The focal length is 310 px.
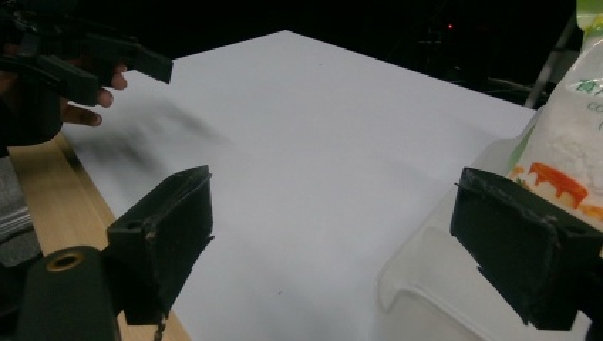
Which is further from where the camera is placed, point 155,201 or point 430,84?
point 430,84

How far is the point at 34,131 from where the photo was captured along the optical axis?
0.264 meters

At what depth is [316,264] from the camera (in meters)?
0.242

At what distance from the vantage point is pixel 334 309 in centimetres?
21.4

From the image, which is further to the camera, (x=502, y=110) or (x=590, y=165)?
(x=502, y=110)

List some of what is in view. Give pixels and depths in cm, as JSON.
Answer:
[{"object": "bag", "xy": [569, 142], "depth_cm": 21.5}]

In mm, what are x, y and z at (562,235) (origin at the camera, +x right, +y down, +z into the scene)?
(52, 13, 61)

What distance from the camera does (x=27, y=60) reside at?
8.52 inches

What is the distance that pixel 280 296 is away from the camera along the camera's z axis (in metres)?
0.222

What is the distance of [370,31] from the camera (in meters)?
1.699

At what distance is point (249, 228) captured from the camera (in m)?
0.271

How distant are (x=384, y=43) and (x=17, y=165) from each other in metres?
1.709

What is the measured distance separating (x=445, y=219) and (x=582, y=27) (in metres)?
0.170

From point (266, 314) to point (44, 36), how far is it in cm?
27.8

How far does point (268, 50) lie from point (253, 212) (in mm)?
447

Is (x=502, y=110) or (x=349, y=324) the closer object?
(x=349, y=324)

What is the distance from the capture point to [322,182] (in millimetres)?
316

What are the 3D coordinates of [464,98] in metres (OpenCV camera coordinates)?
(0.244, -0.107, 0.459)
